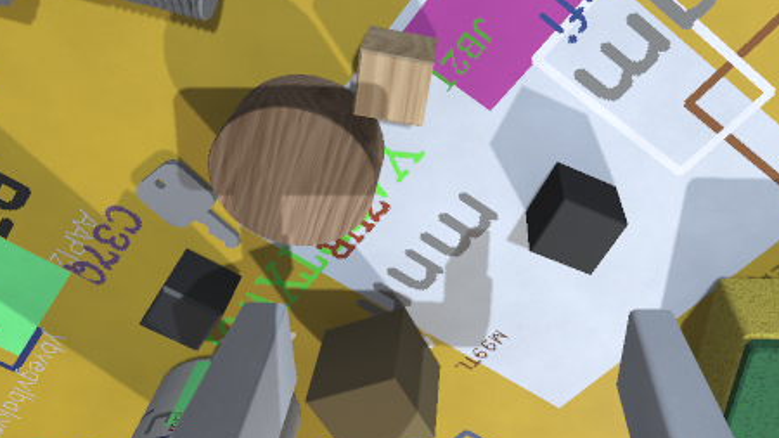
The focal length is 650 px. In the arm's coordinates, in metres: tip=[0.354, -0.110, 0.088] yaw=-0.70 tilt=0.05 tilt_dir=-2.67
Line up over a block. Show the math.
Block: at (393, 75)
Where the gripper would land: (469, 100)
Gap right in the picture: about -0.023 m
Gap up in the picture: about 0.019 m
Picture right, in the arm's axes = (cos(yaw), sin(yaw)) = (cos(-0.70), sin(-0.70)) = (0.765, -0.644)
Picture up, in the arm's axes = (-sin(yaw), cos(yaw)) = (0.644, 0.765)
Move = gap right * picture right + gap up * picture up = -0.023 * (0.765, -0.644) + 0.019 * (0.644, 0.765) = (-0.005, 0.029) m
Target = tip + move = (0.354, -0.110) + (-0.005, 0.029) = (0.349, -0.081) m
Distance to move = sqrt((-0.005)^2 + 0.029^2) = 0.029 m
Lined up already (within 0.02 m)? 0.029 >= 0.02, so no
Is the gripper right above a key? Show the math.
Key: at (184, 199)
Where the gripper would land: (469, 100)
Gap right in the picture: about -0.106 m
Gap up in the picture: about -0.043 m
Picture right, in the arm's axes = (cos(yaw), sin(yaw)) = (cos(-0.70), sin(-0.70)) = (0.765, -0.644)
Picture up, in the arm's axes = (-sin(yaw), cos(yaw)) = (0.644, 0.765)
Move = gap right * picture right + gap up * picture up = -0.106 * (0.765, -0.644) + (-0.043) * (0.644, 0.765) = (-0.109, 0.035) m
Target = tip + move = (0.354, -0.110) + (-0.109, 0.035) = (0.245, -0.075) m
Distance to move = sqrt((-0.109)^2 + 0.035^2) = 0.114 m
Lined up (within 0.02 m)? 0.114 >= 0.02, so no
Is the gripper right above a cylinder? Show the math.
Cylinder: at (296, 161)
Where the gripper would land: (469, 100)
Gap right in the picture: about -0.055 m
Gap up in the picture: about -0.012 m
Picture right, in the arm's axes = (cos(yaw), sin(yaw)) = (cos(-0.70), sin(-0.70)) = (0.765, -0.644)
Picture up, in the arm's axes = (-sin(yaw), cos(yaw)) = (0.644, 0.765)
Move = gap right * picture right + gap up * picture up = -0.055 * (0.765, -0.644) + (-0.012) * (0.644, 0.765) = (-0.050, 0.026) m
Target = tip + move = (0.354, -0.110) + (-0.050, 0.026) = (0.304, -0.084) m
Distance to move = sqrt((-0.050)^2 + 0.026^2) = 0.056 m
Lined up (within 0.02 m)? 0.056 >= 0.02, so no
